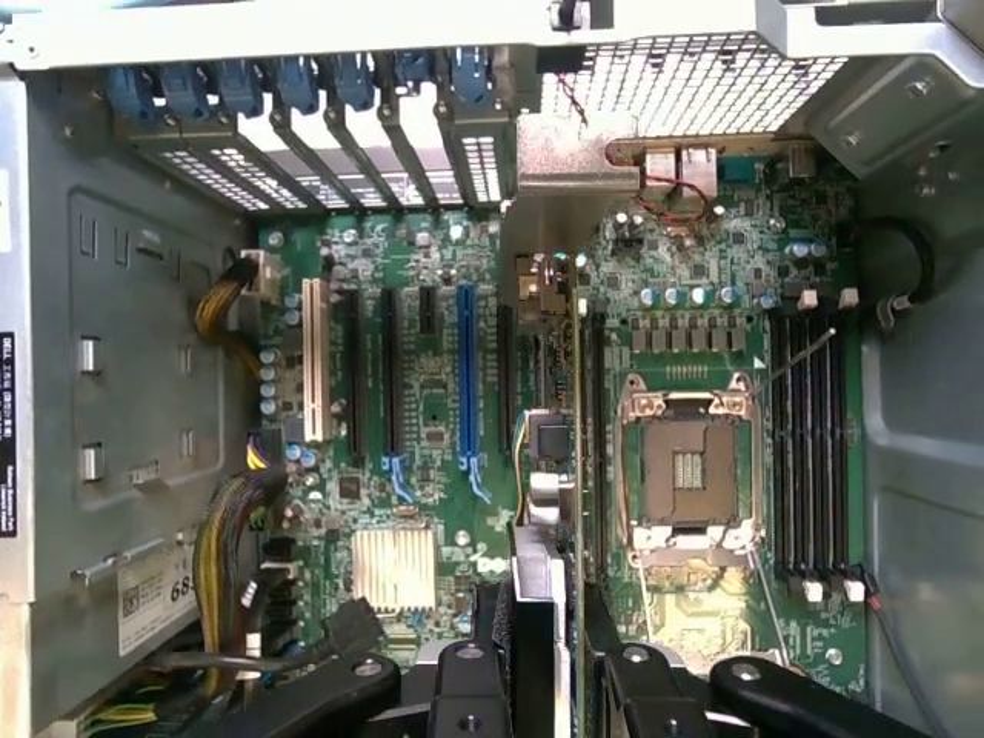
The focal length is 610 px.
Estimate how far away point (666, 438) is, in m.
0.320
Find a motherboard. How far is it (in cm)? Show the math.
Position in the image: (715, 408)
Opposite edges: (257, 435), (858, 423)
Apparent size = √((858 − 257)² + (435 − 423)²) = 601 px
True size ≈ 31.4 cm
Depth = focal length × true size ÷ apparent size = 610 × 31.4 ÷ 601 = 31.9 cm
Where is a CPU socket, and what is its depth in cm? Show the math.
Position in the image: (688, 446)
Opposite edges: (688, 391), (688, 560)
Apparent size = 560 − 391 = 169 px
True size ≈ 8.7 cm
Depth = focal length × true size ÷ apparent size = 610 × 8.7 ÷ 169 = 31.4 cm
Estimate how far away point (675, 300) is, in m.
0.314
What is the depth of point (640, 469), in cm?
32.1
